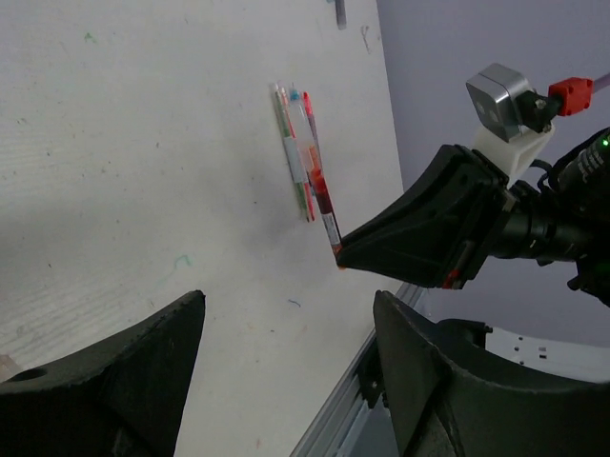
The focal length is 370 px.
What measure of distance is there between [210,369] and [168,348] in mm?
191

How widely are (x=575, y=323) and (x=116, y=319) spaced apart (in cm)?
81.3

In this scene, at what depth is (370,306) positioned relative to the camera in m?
0.559

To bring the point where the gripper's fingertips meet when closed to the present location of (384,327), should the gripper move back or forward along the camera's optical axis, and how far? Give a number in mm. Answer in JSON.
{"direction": "back", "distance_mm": 21}

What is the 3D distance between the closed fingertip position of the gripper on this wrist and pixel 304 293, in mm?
257

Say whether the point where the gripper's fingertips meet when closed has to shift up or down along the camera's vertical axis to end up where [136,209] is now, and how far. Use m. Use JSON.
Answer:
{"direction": "up", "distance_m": 0.038}

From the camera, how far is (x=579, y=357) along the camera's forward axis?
44.7cm

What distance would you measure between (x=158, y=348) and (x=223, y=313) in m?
0.200

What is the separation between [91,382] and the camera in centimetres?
6.8

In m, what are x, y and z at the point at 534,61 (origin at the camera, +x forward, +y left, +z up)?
(0.620, -0.376, 0.288)

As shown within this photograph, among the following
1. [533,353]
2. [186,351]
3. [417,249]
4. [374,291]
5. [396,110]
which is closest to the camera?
[186,351]

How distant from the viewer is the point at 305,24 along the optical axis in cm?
43.3

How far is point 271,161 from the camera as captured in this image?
36.1cm

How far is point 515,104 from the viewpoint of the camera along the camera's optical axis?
23.7 centimetres

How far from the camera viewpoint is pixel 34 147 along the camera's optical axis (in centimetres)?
18.6

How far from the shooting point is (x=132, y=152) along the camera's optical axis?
23.4 cm

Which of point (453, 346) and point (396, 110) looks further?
point (396, 110)

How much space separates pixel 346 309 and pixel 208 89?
1.042 ft

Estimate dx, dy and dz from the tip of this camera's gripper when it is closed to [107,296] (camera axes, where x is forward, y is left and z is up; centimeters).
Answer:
(6.6, 11.0, -1.3)

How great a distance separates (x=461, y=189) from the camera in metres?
0.258

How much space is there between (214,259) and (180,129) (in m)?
0.101

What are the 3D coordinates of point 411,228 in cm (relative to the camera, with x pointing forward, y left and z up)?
(27.3, -7.4, 0.2)

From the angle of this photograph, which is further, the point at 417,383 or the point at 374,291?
the point at 374,291

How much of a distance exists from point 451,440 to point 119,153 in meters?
0.229

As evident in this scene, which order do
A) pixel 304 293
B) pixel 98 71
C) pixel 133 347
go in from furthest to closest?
pixel 304 293, pixel 98 71, pixel 133 347

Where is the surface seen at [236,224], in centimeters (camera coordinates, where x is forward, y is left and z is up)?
(31.4, 6.3, 0.6)

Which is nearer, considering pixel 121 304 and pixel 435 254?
pixel 121 304
